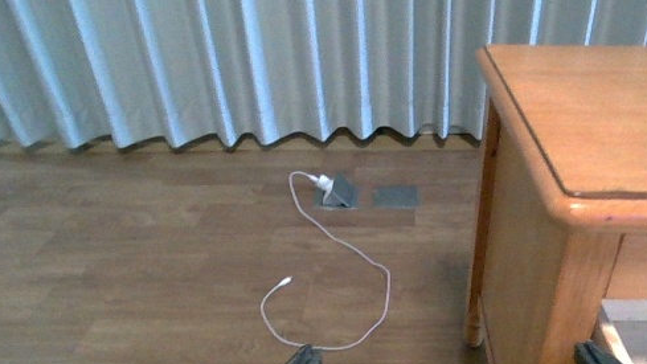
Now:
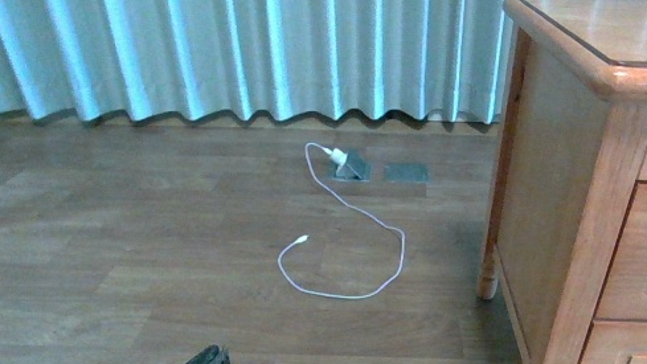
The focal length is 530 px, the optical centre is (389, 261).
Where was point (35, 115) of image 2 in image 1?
[22, 144]
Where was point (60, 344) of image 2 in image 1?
out of view
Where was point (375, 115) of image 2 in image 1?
[363, 135]
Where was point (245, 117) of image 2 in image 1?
[230, 142]
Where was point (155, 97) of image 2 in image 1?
[139, 122]
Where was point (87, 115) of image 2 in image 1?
[73, 143]
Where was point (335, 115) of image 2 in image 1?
[322, 137]
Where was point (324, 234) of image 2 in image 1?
[309, 274]
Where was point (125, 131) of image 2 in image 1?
[110, 160]
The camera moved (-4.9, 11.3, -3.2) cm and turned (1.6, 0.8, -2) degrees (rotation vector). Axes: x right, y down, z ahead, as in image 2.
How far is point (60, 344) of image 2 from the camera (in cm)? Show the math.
Same point in image 1: out of view, so can't triangulate
Depth by eye ≈ 87.2 cm
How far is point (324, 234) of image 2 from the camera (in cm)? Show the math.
Same point in image 1: (309, 274)
Lens distortion: small
Corrected for the turn = (309, 274) rotated by (-1.6, -0.8, 2) degrees = (301, 286)
Disparity in y = 286 − 234 = 52 px
Pixels from centre = 286 − 261 = 25 px
Depth = (focal length × move down − pixels from centre × move ahead) / disparity = (530 × 11.3 − 25 × (-3.2)) / 52 = (5989 − (-80)) / 52 = 6069 / 52 = 116.7 cm
